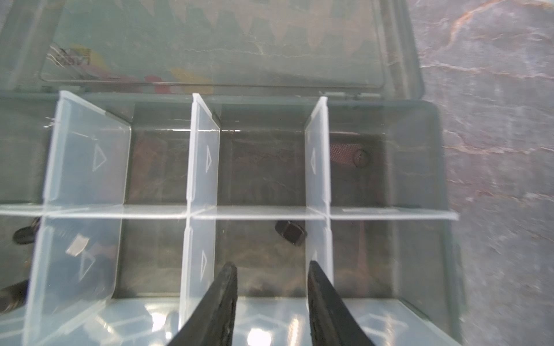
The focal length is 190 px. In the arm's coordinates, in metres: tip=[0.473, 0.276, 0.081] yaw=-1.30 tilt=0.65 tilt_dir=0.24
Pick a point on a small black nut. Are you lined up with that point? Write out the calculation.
Small black nut: at (290, 232)
Spot straight below the gripper: (268, 249)
Gap right in the image ~ 0.017 m
Gap up in the image ~ 0.013 m
Image right, in the arm's axes = (cos(yaw), sin(yaw)) = (cos(-1.30), sin(-1.30)) = (0.267, -0.964)
Image up, in the arm's axes = (-sin(yaw), cos(yaw)) = (0.964, 0.267)
Move = gap right * image right + gap up * image up = 0.017 * (0.267, -0.964) + 0.013 * (0.964, 0.267) = (0.017, -0.013) m
Goal = tip + move = (0.473, 0.276) + (0.017, -0.013) = (0.490, 0.263) m
Length of the move = sqrt(0.017**2 + (-0.013)**2) = 0.021 m
Lined up (within 0.02 m)? 0.021 >= 0.02, so no
